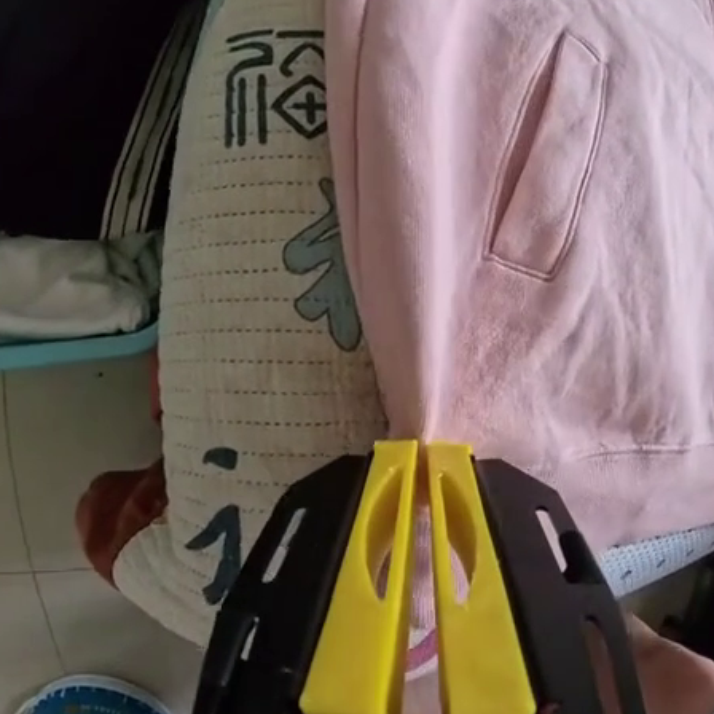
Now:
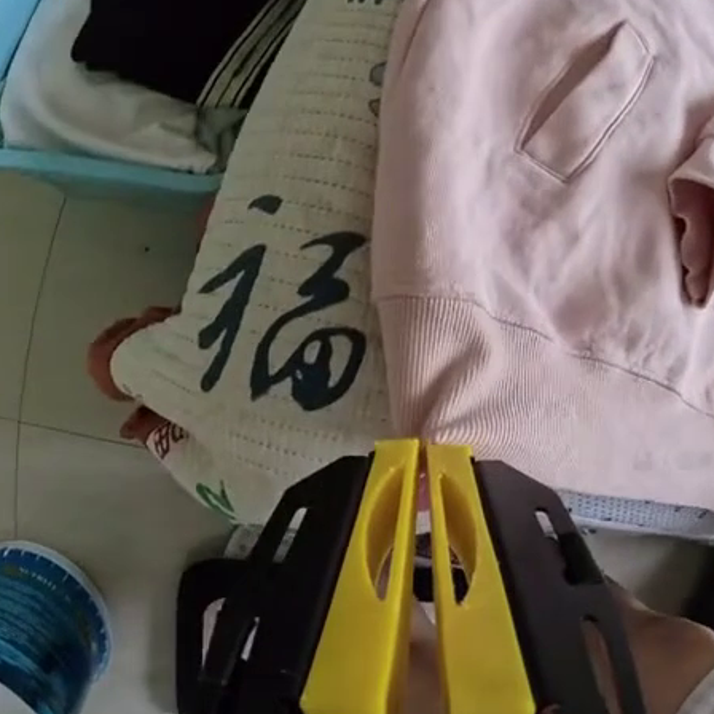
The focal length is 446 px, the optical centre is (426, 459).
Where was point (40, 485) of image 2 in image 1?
[72, 623]
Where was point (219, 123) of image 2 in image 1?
[132, 250]
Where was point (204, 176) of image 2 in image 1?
[136, 332]
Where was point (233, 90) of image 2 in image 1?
[135, 211]
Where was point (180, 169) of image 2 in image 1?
[108, 332]
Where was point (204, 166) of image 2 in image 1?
[132, 321]
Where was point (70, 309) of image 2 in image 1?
[45, 454]
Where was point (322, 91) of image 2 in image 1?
[236, 296]
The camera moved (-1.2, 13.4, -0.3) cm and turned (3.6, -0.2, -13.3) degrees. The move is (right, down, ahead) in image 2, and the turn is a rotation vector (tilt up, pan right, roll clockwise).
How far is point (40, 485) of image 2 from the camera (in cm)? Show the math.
Match in image 1: (72, 623)
Lens distortion: too large to triangulate
Depth by eye ~ 61.5 cm
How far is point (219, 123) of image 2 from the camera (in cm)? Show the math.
Match in image 1: (132, 250)
Lens distortion: too large to triangulate
Depth by eye ~ 40.7 cm
